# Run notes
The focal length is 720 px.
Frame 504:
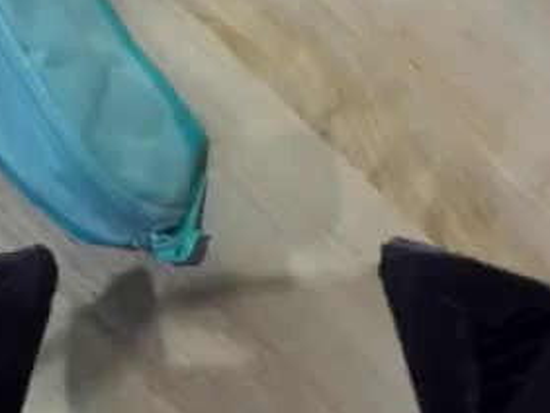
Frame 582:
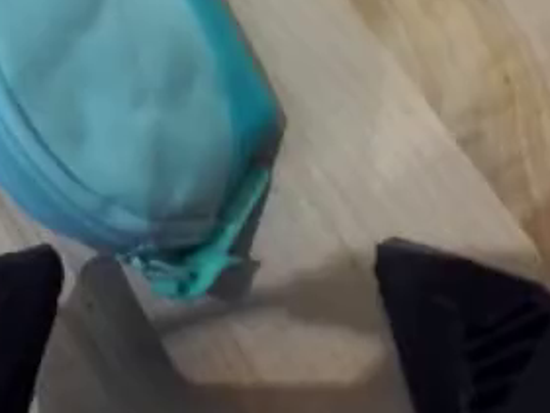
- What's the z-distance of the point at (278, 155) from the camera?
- approximately 227 mm
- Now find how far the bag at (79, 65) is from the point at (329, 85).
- approximately 91 mm
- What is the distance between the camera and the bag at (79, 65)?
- approximately 158 mm
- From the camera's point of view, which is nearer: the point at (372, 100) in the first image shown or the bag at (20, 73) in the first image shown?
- the bag at (20, 73) in the first image shown
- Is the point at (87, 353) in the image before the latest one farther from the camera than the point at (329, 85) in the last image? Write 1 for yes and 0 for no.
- 1
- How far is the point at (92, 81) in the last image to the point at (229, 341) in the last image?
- approximately 102 mm
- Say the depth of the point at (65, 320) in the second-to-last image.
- approximately 320 mm
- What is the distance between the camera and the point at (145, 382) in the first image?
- approximately 322 mm
